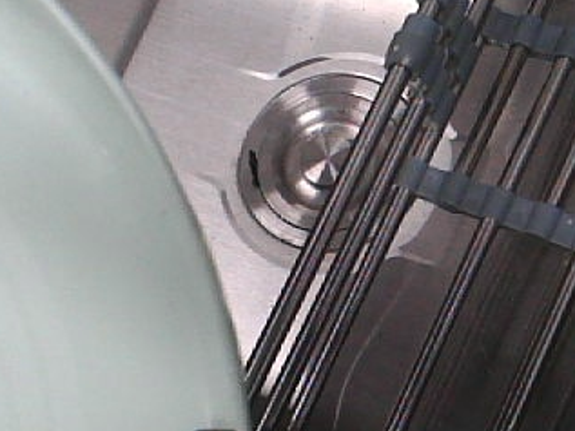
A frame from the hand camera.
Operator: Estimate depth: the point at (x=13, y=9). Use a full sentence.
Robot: The depth of the point at (x=13, y=9) is 13.5 centimeters.
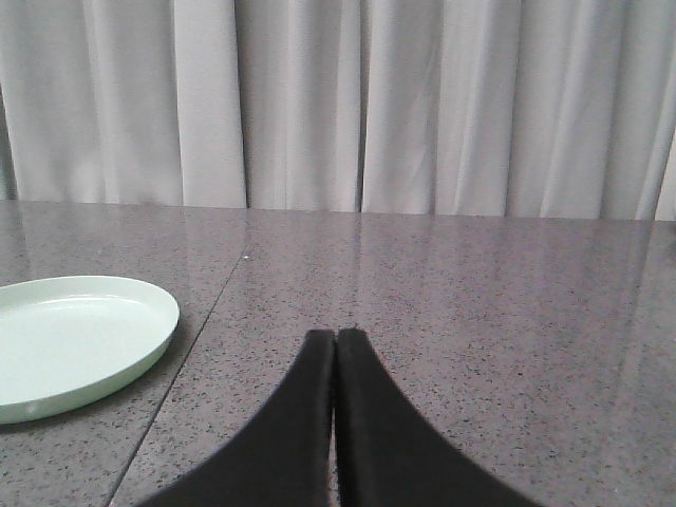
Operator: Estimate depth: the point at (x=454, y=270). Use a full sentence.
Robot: The depth of the point at (x=454, y=270) is 54.7 centimeters.
